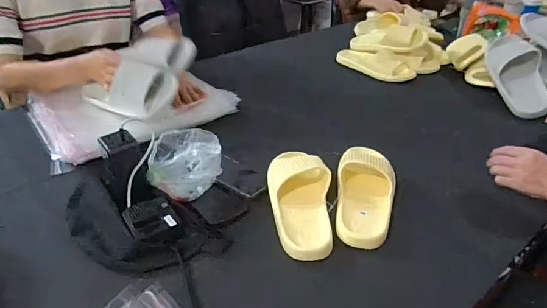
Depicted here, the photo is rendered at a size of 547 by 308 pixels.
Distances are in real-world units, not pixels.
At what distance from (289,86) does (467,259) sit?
747mm

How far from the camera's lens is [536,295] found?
0.975m

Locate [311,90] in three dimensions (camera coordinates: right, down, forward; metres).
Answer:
(0.118, -0.197, 1.176)

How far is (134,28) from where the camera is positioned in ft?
3.955

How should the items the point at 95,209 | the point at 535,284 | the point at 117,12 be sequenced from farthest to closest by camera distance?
the point at 117,12
the point at 535,284
the point at 95,209

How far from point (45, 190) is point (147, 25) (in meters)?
0.716

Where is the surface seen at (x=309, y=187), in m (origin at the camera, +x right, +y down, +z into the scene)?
(0.063, 0.060, 0.675)

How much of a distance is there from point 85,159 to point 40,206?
116mm

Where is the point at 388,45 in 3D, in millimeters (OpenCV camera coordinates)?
(361, -340, 1196)

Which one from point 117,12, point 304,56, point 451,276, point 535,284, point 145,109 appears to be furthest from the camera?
point 304,56

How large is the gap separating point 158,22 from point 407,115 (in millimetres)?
837

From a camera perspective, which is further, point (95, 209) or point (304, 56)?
point (304, 56)

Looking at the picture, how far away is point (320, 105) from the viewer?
44.31 inches

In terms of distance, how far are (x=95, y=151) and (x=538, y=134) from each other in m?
0.976

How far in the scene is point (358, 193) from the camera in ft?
2.214

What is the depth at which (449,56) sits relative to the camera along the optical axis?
1225 millimetres

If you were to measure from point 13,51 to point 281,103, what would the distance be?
0.747m

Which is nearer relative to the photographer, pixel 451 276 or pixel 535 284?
pixel 451 276

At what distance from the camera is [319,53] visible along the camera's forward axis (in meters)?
1.332

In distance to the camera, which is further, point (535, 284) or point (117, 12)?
point (117, 12)

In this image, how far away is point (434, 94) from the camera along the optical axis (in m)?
1.089

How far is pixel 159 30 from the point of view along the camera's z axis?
125.5 centimetres

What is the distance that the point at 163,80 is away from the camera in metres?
0.874
